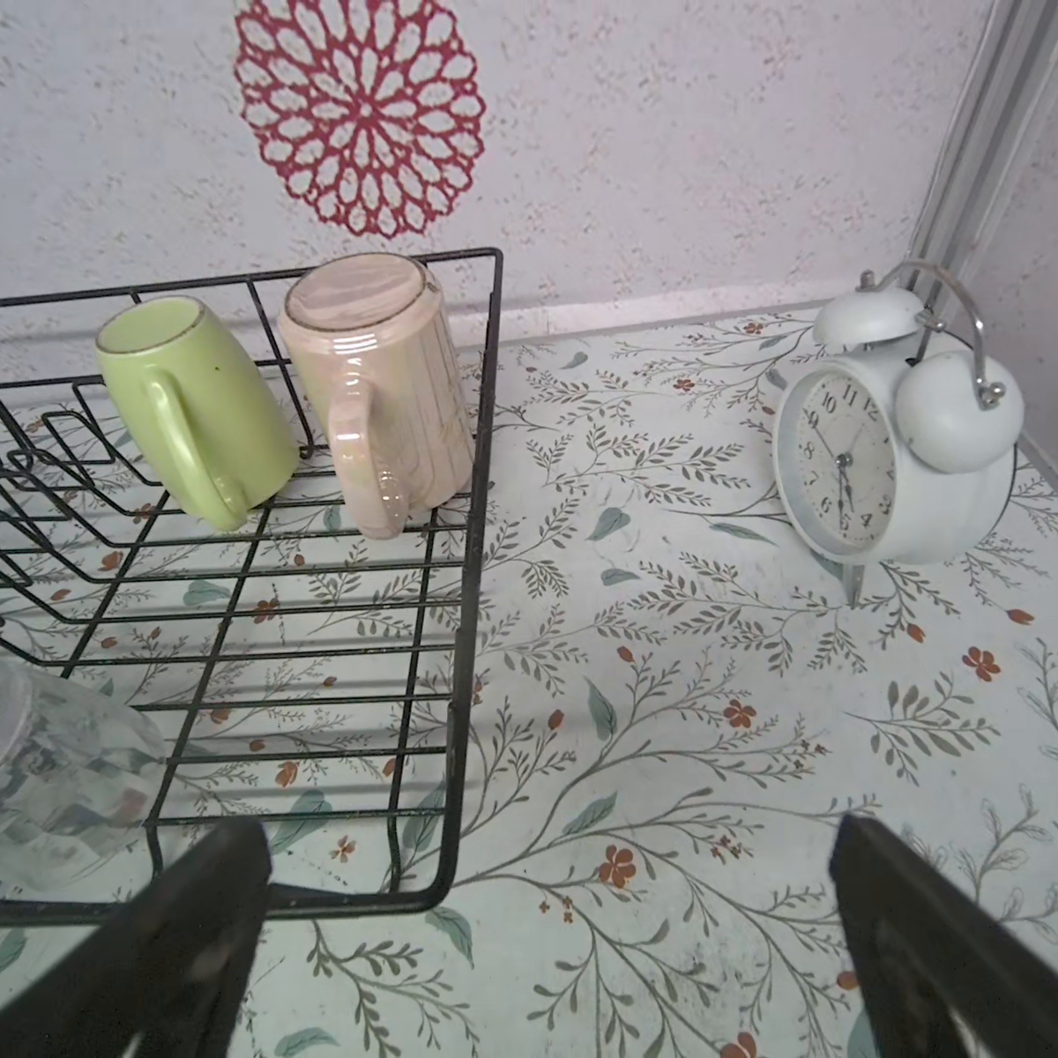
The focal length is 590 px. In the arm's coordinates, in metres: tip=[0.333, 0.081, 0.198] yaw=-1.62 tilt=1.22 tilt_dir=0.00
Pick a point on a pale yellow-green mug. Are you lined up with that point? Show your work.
Pale yellow-green mug: at (186, 387)
Where the gripper would land if lowered straight down: (610, 999)
Offset right in the image ≈ -0.203 m
Offset up in the image ≈ 0.237 m
Image right, in the arm's axes = (cos(yaw), sin(yaw)) = (cos(-1.62), sin(-1.62)) = (-0.049, -0.999)
Image up, in the arm's axes = (-sin(yaw), cos(yaw)) = (0.999, -0.049)
Move = offset right × image right + offset up × image up = -0.203 × (-0.049, -0.999) + 0.237 × (0.999, -0.049) = (0.247, 0.191) m
New position = tip + move = (0.333, 0.081) + (0.247, 0.191) = (0.580, 0.272) m
Length of the move = √(0.247² + 0.191²) = 0.312 m
Lined up (within 0.02 m)? 0.312 ≥ 0.02, so no
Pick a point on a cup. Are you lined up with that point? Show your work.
Cup: at (362, 324)
Where the gripper would land if lowered straight down: (610, 999)
Offset right in the image ≈ -0.093 m
Offset up in the image ≈ 0.229 m
Image right, in the arm's axes = (cos(yaw), sin(yaw)) = (cos(-1.62), sin(-1.62)) = (-0.049, -0.999)
Image up, in the arm's axes = (-sin(yaw), cos(yaw)) = (0.999, -0.049)
Move = offset right × image right + offset up × image up = -0.093 × (-0.049, -0.999) + 0.229 × (0.999, -0.049) = (0.233, 0.082) m
New position = tip + move = (0.333, 0.081) + (0.233, 0.082) = (0.566, 0.163) m
Length of the move = √(0.233² + 0.082²) = 0.247 m
Lined up (within 0.02 m)? 0.247 ≥ 0.02, so no
